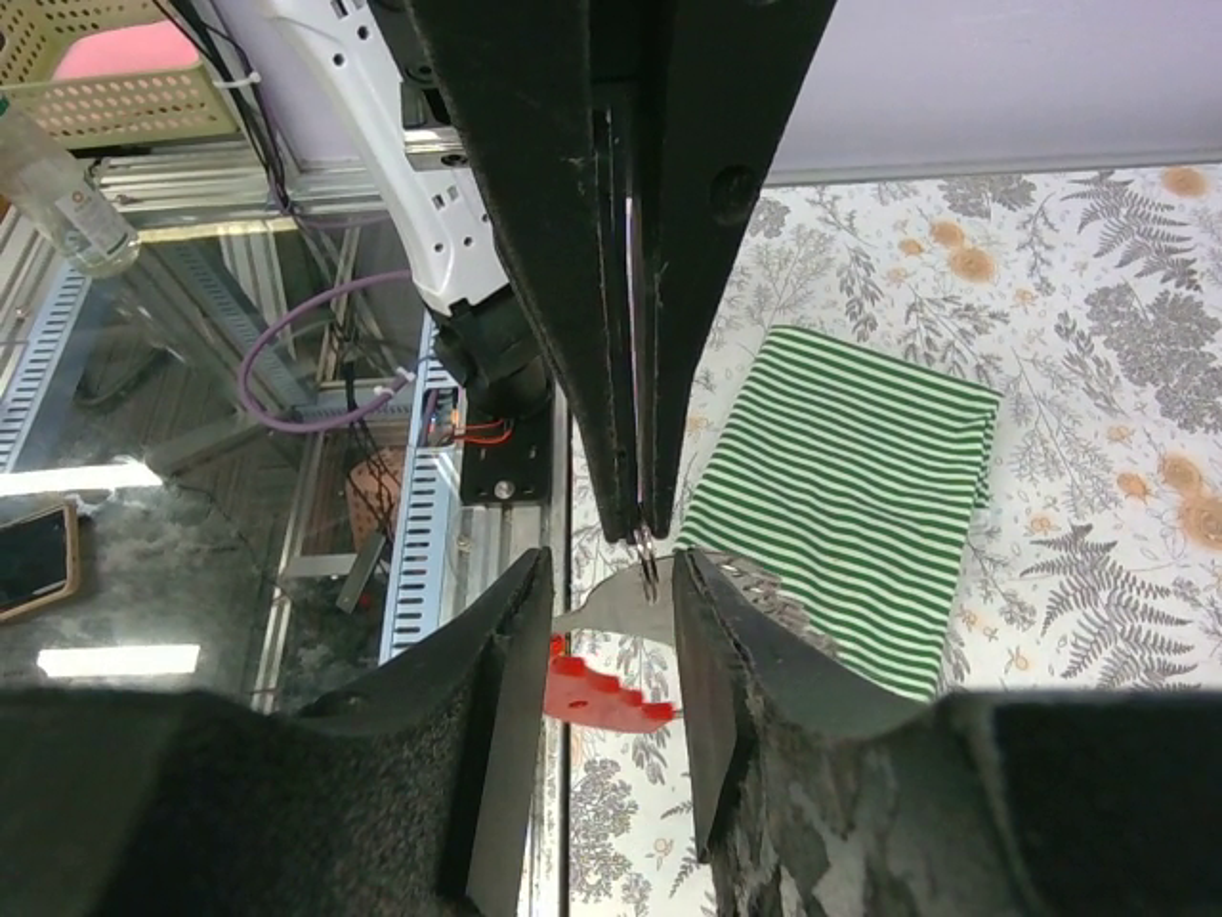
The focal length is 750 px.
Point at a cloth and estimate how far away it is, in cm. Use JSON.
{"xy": [842, 482], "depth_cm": 55.7}
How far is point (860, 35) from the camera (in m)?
0.662
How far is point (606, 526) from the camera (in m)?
0.159
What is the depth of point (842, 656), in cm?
49.2
